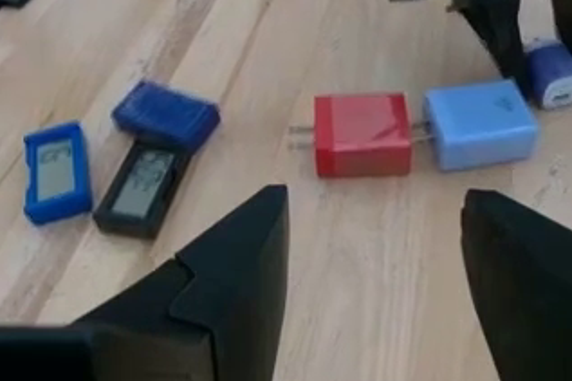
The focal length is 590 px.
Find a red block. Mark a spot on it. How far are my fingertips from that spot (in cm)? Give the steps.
Where the fingertips would meet: at (375, 208), depth ≈ 10.9 cm
Red block: at (363, 134), depth ≈ 33.3 cm
Ahead = object depth − fingertip depth = 33.3 − 10.9 = 22.4 cm
Right of the fingertips ≈ 1.5 cm
Down from the fingertips ≈ -0.4 cm
Total distance = √(ahead² + right² + down²) = √(22.4² + 1.5² + (-0.4)²) = 22.5 cm
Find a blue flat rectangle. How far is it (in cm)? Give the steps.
Position in the image: (56, 172)
Edge pixels: (27, 173), (89, 173)
Size in the image = 89 − 27 = 62 px
True size ≈ 3.8 cm
Distance = focal length × true size / size in the image = 590 × 3.8 / 62 = 36.2 cm
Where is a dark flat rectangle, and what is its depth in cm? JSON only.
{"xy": [143, 186], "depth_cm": 33.5}
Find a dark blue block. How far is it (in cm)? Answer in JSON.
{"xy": [166, 114], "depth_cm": 36.9}
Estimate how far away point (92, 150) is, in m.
0.374
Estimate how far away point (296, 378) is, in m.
0.268
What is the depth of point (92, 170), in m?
0.363
